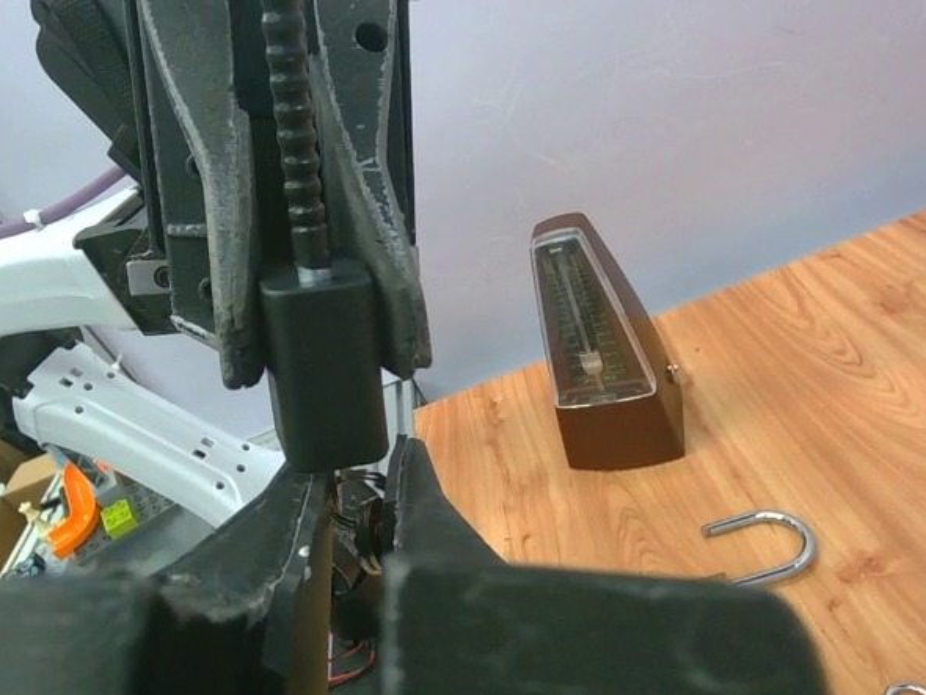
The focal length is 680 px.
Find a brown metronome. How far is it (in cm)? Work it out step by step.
Location: (611, 367)
Edge pixels: (589, 221), (628, 468)
Size in pixels = sqrt((628 - 589)^2 + (468 - 221)^2) = 250 px
Actual size ≈ 20.0 cm
Distance from the camera = focal length * actual size / size in pixels = 680 * 20.0 / 250 = 54.4 cm
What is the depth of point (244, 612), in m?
0.062
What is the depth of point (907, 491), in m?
0.427
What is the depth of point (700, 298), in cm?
66.0
